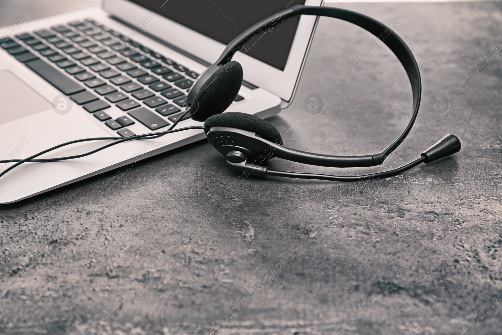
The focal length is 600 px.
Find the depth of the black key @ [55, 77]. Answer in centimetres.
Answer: about 56.4 cm
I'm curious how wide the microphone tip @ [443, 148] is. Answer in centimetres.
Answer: about 1.4 cm
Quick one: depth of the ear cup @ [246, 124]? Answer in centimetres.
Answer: about 46.1 cm
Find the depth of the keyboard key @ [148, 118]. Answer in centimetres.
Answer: about 50.3 cm
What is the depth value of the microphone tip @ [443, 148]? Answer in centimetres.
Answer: about 50.4 cm
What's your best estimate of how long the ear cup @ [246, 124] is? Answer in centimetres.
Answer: about 5.6 cm
